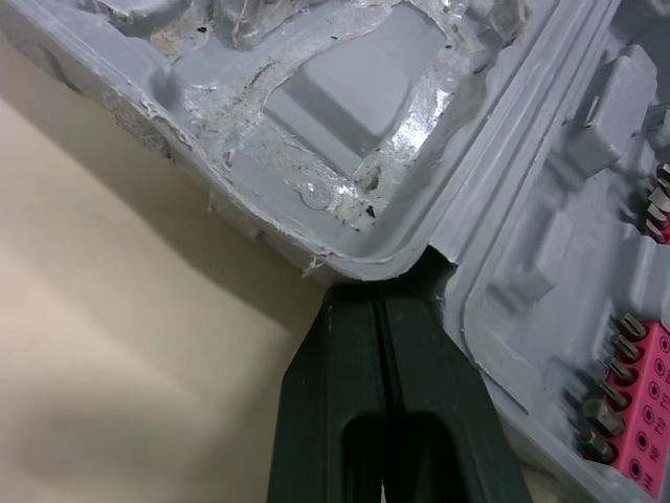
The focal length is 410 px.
[request] How much more remote from the camera is the spot at 410,79 than the spot at 184,364? I need it in centimeters.
[reply] Approximately 2.4cm
[request] How much more remote from the camera is the spot at 539,37 than the spot at 206,335? I need it in centimeters.
[reply] Approximately 2.6cm
[request] How much more remote from the camera is the spot at 586,24 than the spot at 264,35? I need it in centimeters.
[reply] Approximately 3.2cm
[request] The spot at 44,269: more than 4cm from the lens or not? Return a boolean.
[reply] True
[request] Measure the spot at 410,79 to the spot at 44,269, straight line. I need it in centimeters.
[reply] Approximately 10.7cm
